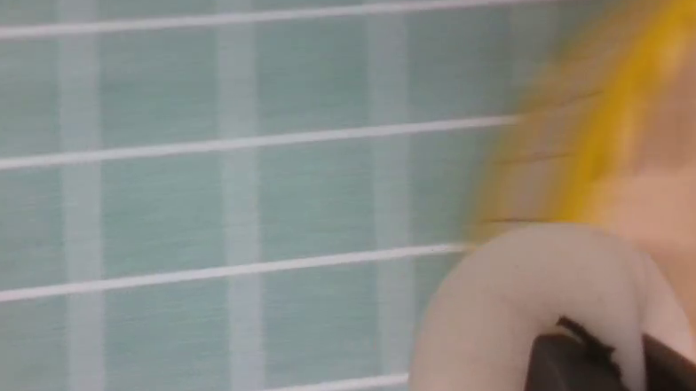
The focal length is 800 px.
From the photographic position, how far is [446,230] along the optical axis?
0.26 metres

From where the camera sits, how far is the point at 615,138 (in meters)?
0.20

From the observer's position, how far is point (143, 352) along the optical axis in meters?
0.24

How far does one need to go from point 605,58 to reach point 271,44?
9.7 centimetres

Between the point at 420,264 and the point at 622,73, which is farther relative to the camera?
the point at 420,264

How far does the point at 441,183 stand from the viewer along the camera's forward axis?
0.847 feet

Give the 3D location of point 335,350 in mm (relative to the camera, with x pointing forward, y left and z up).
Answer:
(251, 4, -49)

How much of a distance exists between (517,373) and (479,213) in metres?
0.14

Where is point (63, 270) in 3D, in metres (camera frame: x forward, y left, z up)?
(0.237, 0.086, -0.023)

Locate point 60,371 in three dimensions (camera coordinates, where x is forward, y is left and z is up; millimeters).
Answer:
(236, 87, -53)

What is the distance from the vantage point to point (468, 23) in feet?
0.85

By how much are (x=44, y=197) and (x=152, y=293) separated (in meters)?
0.04

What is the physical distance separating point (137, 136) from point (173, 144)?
0.01m

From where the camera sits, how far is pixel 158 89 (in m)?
0.24

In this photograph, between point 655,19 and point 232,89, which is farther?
point 232,89

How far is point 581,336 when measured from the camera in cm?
11.8

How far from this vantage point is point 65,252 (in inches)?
9.36

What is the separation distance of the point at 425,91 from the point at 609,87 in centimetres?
6.8

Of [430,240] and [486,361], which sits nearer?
[486,361]

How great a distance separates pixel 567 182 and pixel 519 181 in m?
0.04

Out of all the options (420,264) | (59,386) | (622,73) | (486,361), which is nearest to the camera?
(486,361)

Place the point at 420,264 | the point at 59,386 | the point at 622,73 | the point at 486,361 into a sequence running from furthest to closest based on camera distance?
the point at 420,264, the point at 59,386, the point at 622,73, the point at 486,361

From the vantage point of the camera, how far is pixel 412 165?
10.11 inches
